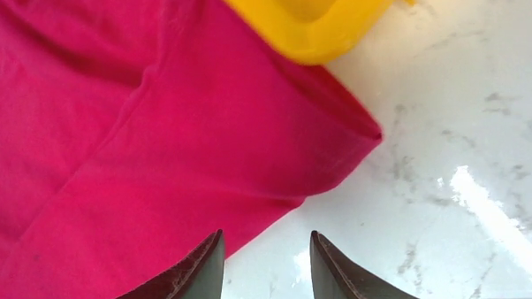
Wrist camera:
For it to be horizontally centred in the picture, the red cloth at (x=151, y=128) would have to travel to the right.
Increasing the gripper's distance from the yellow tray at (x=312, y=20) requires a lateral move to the left.
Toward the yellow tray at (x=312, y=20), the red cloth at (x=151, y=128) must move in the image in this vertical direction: up.
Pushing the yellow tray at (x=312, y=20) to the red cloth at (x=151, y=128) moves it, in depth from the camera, farther
